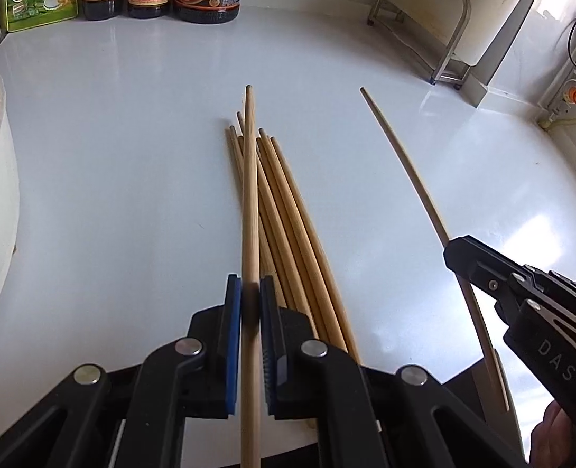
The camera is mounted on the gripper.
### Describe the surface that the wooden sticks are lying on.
They are on a smooth, shiny, pale grey-white surface.

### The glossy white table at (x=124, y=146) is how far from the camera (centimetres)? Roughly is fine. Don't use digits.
Twenty-three centimetres

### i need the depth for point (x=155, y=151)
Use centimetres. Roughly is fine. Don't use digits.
Twenty-three centimetres

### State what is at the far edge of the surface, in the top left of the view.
A green patterned container stands next to some dark containers there.

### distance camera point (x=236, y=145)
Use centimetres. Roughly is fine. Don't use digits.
Twenty-five centimetres

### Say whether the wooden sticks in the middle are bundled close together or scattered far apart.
Close together

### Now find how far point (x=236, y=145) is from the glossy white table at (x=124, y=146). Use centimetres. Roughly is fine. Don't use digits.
Nine centimetres

